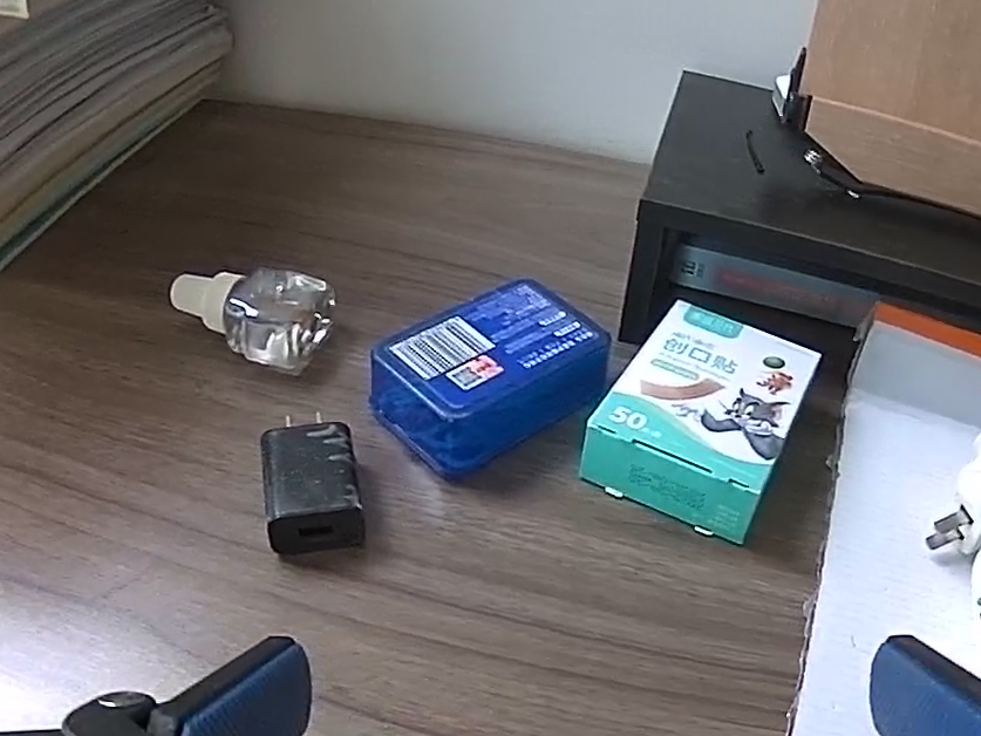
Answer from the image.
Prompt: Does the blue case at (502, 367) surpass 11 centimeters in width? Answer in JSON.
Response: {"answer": false}

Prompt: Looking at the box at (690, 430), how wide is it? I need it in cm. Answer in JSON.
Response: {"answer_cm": 7.0}

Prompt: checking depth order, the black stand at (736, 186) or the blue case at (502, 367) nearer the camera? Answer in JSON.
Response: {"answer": "blue case"}

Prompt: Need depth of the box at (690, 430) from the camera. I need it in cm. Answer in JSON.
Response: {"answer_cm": 32.7}

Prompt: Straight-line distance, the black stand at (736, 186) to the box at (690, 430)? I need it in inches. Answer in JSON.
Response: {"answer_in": 5.2}

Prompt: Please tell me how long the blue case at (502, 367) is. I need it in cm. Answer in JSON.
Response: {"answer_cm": 9.5}

